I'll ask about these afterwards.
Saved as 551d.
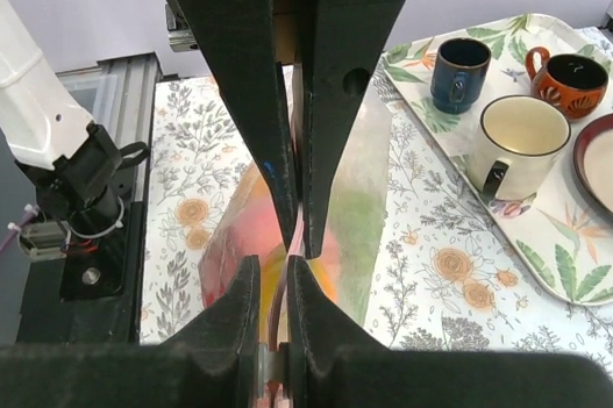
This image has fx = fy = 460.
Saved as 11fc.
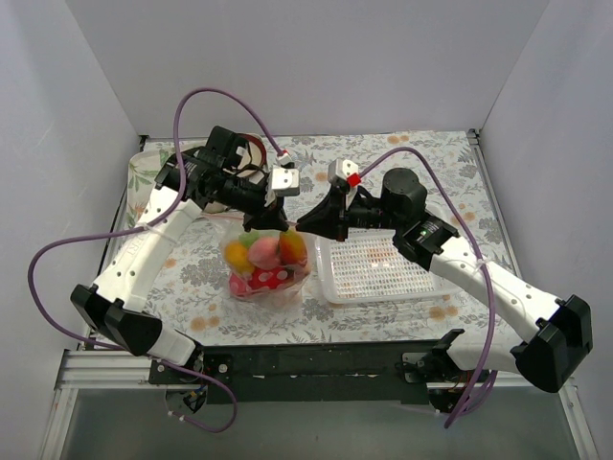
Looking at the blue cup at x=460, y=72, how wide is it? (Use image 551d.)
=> 2.5 inches
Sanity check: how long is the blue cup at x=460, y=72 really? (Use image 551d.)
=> 3.7 inches
